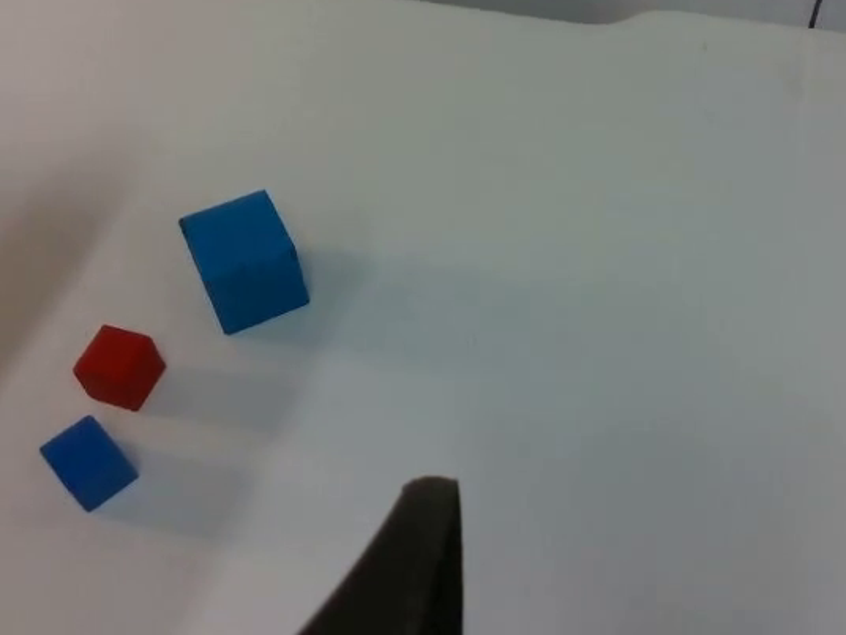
which is wider irl, the blue cube at (245, 261) or the small red block at (120, 365)?
=> the blue cube
The blue cube at (245, 261) doesn't move. Which way, right or left, does the small blue block at (87, 463) need to travel in the image to reach it?
=> right
Judging by the image, which way, down or up, should the small red block at (120, 365) go to reach the small blue block at (87, 463)?
=> down
what move in the camera's directions, left/right, up/down and forward/back, gets the small red block at (120, 365) to where the blue cube at (245, 261) is?
=> right: 2.3 in, up: 2.1 in and forward: 0.6 in
